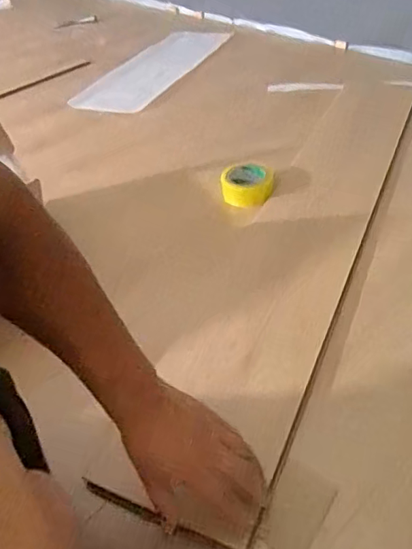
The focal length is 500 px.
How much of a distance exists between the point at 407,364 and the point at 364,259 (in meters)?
0.207

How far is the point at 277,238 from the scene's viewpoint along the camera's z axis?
3.050 feet

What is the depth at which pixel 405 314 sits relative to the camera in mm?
743

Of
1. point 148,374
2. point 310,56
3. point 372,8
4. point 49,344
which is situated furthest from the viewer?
point 310,56

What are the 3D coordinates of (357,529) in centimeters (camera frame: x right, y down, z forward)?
(15.8, 25.5, 55.6)

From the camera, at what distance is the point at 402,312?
74.8 cm

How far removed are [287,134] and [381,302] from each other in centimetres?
95.8

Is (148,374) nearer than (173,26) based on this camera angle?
Yes

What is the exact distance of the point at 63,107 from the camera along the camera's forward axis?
67.24 inches

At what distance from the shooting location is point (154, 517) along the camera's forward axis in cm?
59.8

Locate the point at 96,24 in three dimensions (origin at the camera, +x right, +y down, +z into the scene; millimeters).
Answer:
(-495, -1124, 2144)

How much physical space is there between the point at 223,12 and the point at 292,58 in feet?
1.423

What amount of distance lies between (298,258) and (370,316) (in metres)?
0.180

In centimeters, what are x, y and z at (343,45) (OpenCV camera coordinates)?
(46.8, -77.6, 156.6)

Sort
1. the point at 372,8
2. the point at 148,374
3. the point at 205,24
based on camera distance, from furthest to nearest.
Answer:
the point at 205,24 → the point at 372,8 → the point at 148,374

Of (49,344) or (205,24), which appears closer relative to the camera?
(49,344)

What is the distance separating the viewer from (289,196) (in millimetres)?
986

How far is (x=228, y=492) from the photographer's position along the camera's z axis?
537mm

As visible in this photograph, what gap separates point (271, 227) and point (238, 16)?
4.214 ft

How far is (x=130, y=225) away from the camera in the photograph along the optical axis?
1006 mm

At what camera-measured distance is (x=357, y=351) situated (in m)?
0.721

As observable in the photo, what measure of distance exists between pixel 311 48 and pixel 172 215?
40.57 inches
